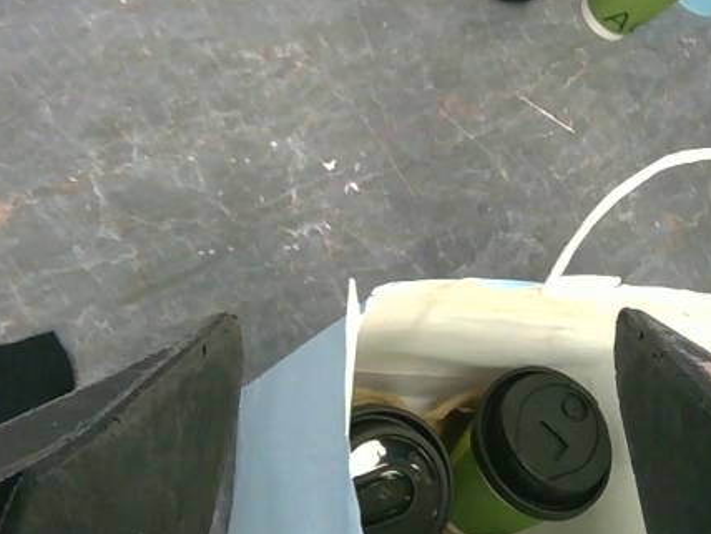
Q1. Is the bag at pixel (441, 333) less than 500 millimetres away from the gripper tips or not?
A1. yes

